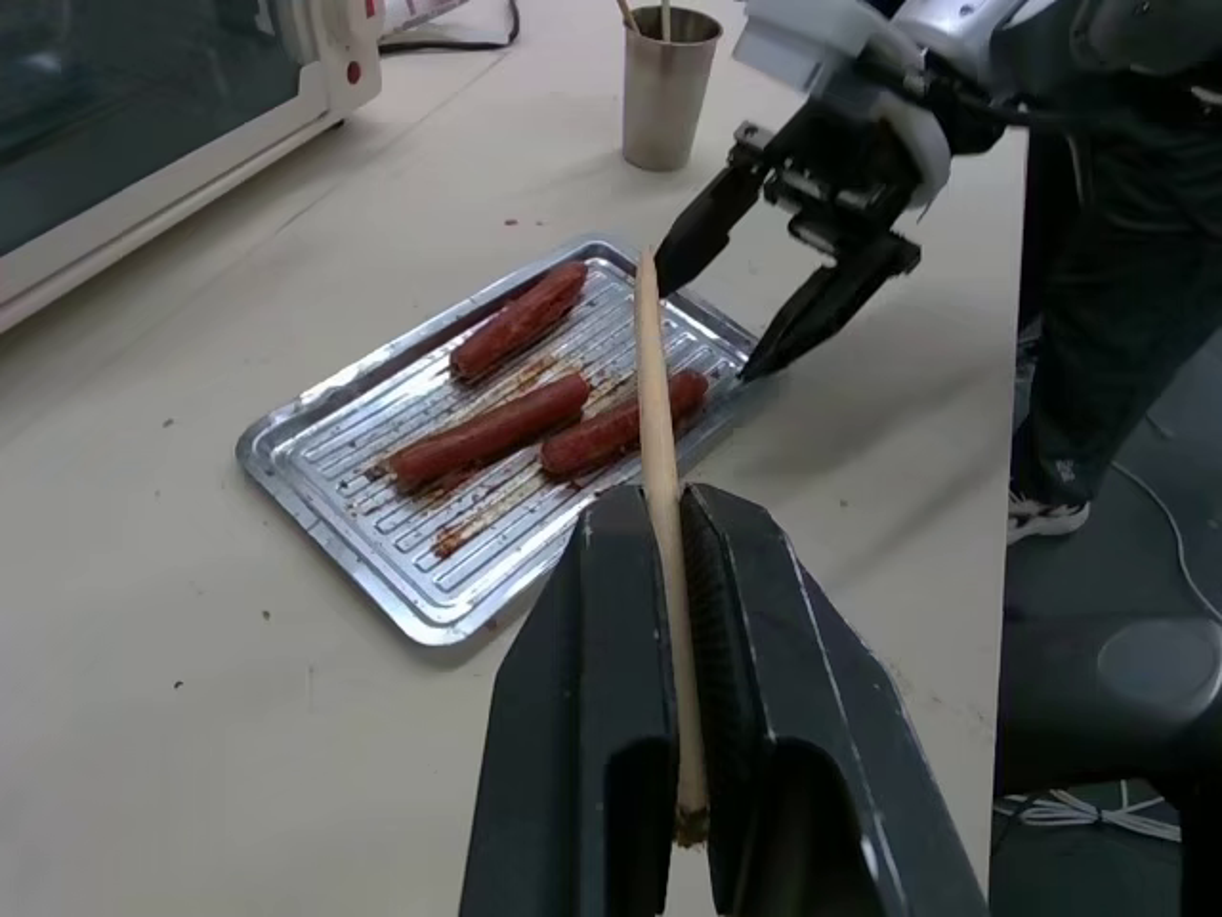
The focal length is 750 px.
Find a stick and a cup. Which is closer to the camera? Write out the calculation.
Stick: at (659, 472), depth ≈ 10.6 cm
Cup: at (663, 71), depth ≈ 44.6 cm
Comparison: 10.6 < 44.6
Answer: stick
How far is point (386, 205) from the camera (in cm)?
44.7
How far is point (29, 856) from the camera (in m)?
0.211
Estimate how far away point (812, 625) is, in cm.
6.8
